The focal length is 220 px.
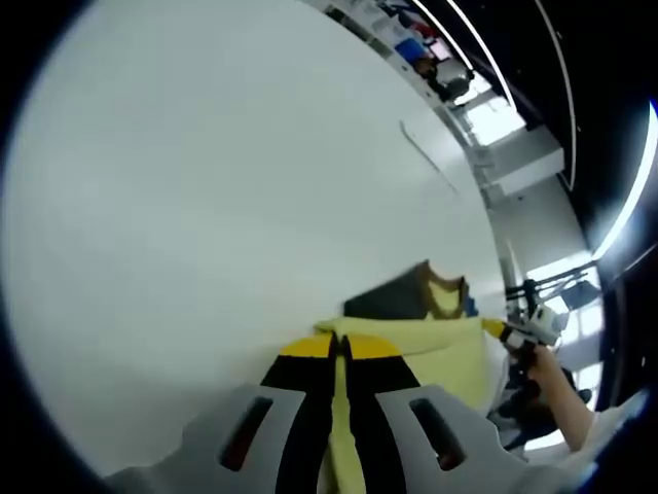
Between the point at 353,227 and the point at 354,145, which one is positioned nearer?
the point at 353,227

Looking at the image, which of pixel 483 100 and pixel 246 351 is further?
pixel 483 100

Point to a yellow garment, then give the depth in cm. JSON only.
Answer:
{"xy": [436, 355], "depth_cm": 18.4}

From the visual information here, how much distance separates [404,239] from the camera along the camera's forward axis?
0.220 metres

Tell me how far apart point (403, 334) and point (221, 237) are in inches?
5.60

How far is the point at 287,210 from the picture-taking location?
135 millimetres

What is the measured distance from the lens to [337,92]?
0.796ft

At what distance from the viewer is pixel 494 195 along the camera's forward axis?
2.984 metres

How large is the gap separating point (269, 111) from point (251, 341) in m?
0.167

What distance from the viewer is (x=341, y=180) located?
18.1 cm

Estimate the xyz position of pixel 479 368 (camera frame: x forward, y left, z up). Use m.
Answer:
(0.271, -0.246, -0.220)

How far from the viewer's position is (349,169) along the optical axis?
0.635ft

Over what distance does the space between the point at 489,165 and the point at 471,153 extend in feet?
0.845

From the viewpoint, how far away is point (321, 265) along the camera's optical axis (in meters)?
0.139

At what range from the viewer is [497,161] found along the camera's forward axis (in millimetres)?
3262

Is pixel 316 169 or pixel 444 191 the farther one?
pixel 444 191

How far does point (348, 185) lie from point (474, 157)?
2591 millimetres

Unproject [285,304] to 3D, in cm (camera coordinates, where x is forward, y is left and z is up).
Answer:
(11.4, 2.9, -3.4)
